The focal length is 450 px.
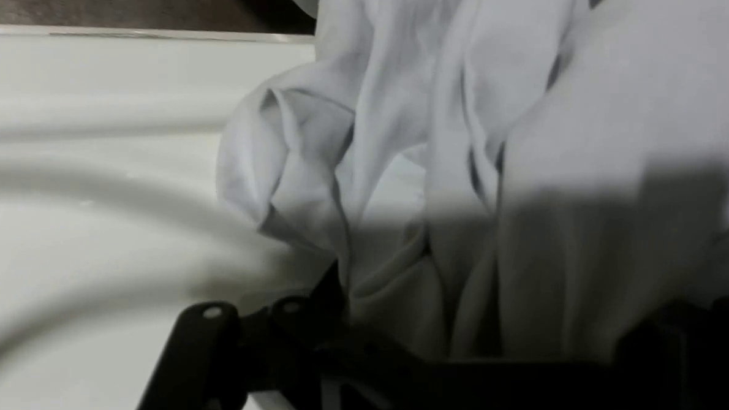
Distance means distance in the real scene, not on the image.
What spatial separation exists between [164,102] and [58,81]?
1.22 inches

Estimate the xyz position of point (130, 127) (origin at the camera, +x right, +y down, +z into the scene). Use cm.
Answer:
(-7.6, -2.5, 14.8)

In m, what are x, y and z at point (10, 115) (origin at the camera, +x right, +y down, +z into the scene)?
(-0.106, -0.027, 0.138)

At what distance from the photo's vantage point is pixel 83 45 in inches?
5.94

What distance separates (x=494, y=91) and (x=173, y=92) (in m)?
0.105

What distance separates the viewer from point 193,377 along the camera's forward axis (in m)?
0.087

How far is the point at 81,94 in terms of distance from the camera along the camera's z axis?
0.477 feet

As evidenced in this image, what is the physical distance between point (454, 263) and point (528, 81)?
0.055 m

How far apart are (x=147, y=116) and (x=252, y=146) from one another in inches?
1.64

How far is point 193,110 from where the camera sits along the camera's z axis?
0.154m

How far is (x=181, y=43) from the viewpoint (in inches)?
6.23

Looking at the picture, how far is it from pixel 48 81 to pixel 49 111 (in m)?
0.011

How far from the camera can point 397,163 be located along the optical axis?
5.51 inches

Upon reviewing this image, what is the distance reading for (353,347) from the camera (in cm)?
9.2

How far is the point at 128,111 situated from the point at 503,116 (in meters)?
0.118

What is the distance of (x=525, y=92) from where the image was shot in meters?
0.123

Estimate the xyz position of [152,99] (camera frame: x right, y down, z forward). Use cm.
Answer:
(-7.0, -3.5, 15.1)

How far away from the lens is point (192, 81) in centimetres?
15.6
